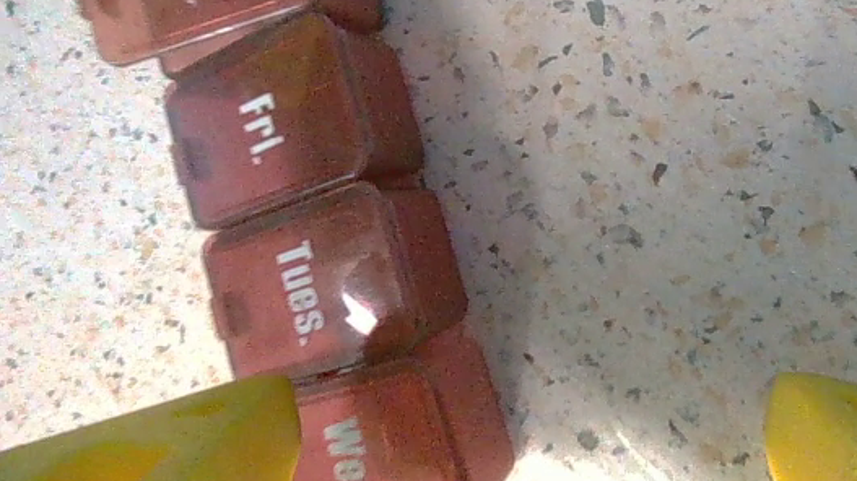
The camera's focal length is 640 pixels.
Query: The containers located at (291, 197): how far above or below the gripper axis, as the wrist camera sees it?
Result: The containers located at (291, 197) is 22 millimeters up.
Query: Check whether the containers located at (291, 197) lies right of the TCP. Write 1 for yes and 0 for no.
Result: 0
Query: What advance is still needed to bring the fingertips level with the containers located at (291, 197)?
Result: It's 24 millimeters.
